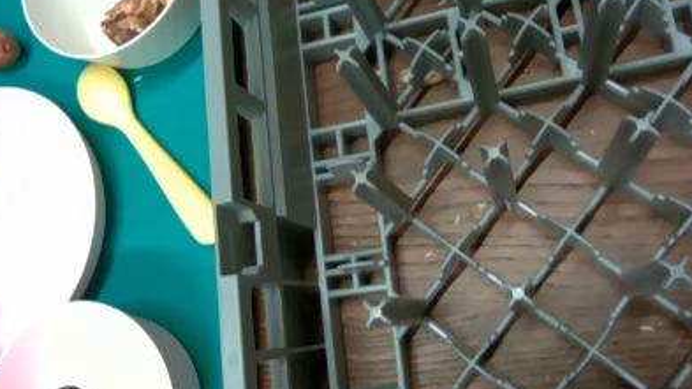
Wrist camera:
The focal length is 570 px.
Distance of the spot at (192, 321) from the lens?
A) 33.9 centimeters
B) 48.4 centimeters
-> A) 33.9 centimeters
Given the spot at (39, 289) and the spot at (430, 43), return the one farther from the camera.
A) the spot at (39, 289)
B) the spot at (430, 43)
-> A) the spot at (39, 289)
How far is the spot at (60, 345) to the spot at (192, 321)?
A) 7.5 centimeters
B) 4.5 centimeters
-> A) 7.5 centimeters
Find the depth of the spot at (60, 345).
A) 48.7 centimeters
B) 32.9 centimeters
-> B) 32.9 centimeters
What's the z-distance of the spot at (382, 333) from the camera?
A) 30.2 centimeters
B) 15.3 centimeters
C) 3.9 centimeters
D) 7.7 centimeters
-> A) 30.2 centimeters
